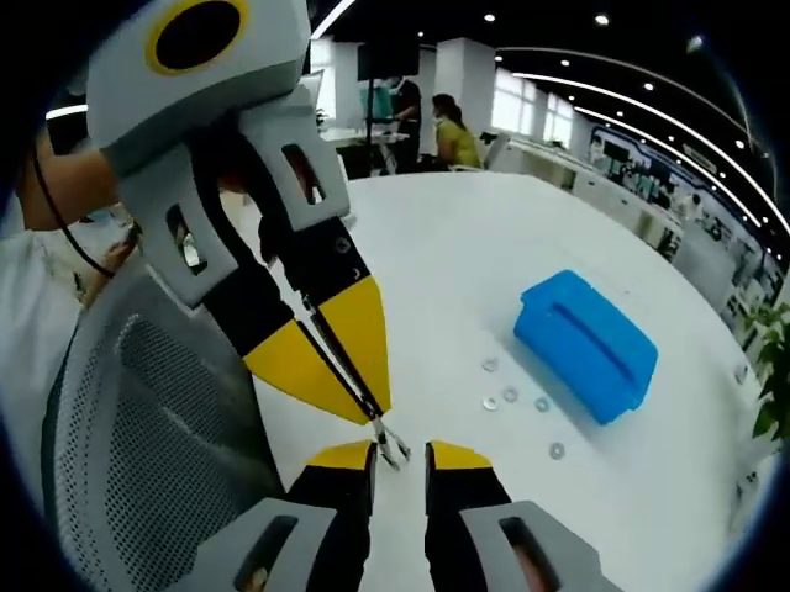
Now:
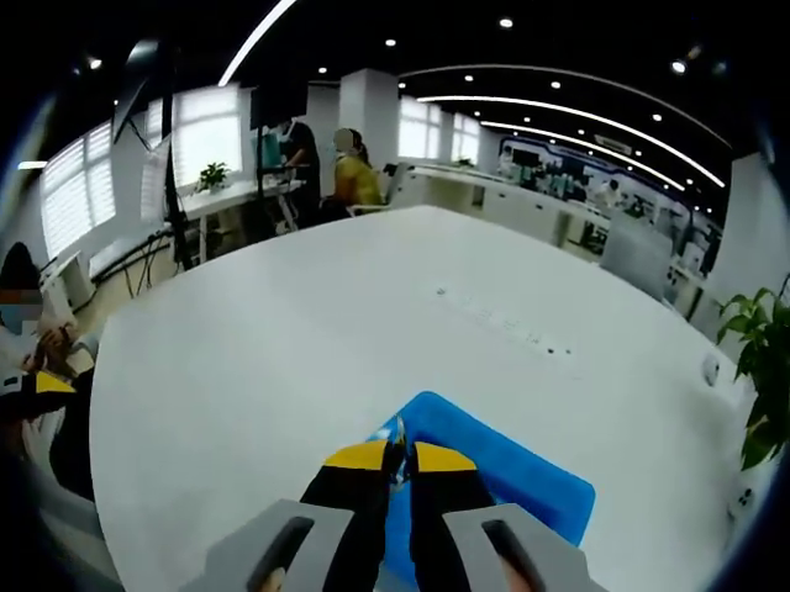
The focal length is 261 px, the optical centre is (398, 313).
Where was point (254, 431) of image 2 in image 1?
[445, 283]
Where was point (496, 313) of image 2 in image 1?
[592, 260]
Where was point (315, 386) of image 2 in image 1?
[484, 266]
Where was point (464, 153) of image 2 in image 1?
[557, 135]
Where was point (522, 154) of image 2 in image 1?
[613, 147]
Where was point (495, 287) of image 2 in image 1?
[590, 245]
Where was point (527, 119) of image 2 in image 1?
[620, 113]
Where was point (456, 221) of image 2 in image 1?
[557, 193]
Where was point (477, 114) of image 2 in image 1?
[571, 98]
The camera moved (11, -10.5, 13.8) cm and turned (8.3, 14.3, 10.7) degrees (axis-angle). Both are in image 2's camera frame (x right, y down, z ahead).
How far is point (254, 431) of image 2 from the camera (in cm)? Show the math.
Same point in image 1: (445, 283)
Lens distortion: too large to triangulate
Depth ~ 20.4 cm
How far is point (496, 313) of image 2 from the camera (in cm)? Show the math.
Same point in image 1: (592, 260)
Lens distortion: too large to triangulate
Depth ~ 39.2 cm
